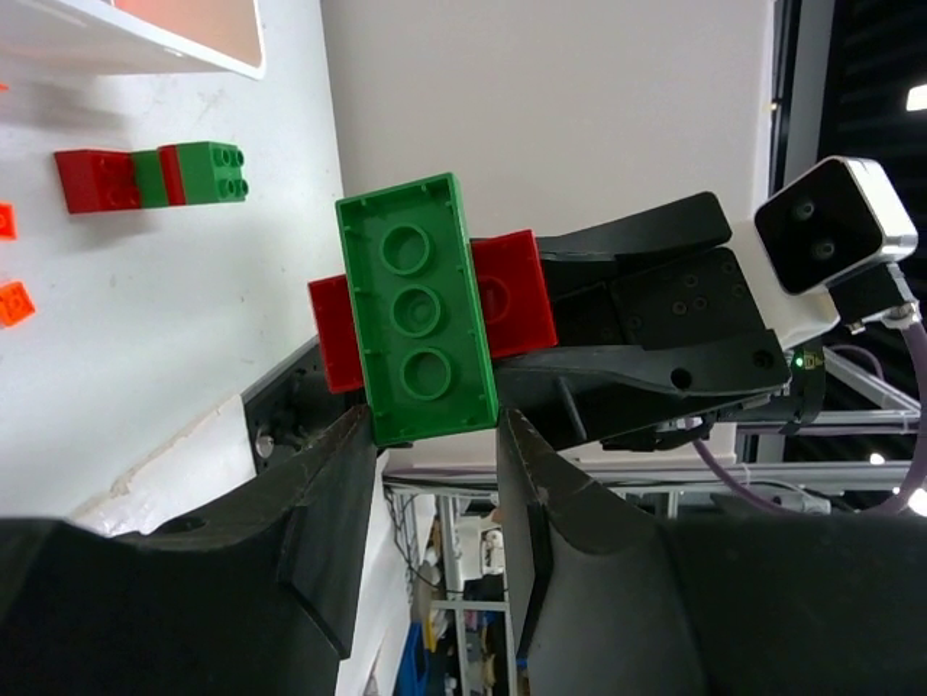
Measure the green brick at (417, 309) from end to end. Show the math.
True size ≈ 6.4 cm
Endpoints: (397, 187), (438, 434)
Size in the image = √((438 − 397)² + (434 − 187)²) = 250 px
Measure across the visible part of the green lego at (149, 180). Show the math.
True size ≈ 3.0 cm
Endpoints: (143, 151), (156, 206)
Size in the image = √((156 − 143)² + (206 − 151)²) = 57 px
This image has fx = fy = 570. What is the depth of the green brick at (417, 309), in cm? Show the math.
Depth = focal length × true size ÷ size in the image = 570 × 6.4 ÷ 250 = 14.6 cm
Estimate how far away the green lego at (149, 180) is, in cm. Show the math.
Depth = focal length × true size ÷ size in the image = 570 × 3.0 ÷ 57 = 30.0 cm
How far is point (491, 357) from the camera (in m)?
0.160
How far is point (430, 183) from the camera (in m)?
0.144
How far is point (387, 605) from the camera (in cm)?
91.9
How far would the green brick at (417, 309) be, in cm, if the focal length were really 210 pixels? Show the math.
Depth = focal length × true size ÷ size in the image = 210 × 6.4 ÷ 250 = 5.4 cm
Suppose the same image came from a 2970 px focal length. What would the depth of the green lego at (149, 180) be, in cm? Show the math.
Depth = focal length × true size ÷ size in the image = 2970 × 3.0 ÷ 57 = 156.3 cm
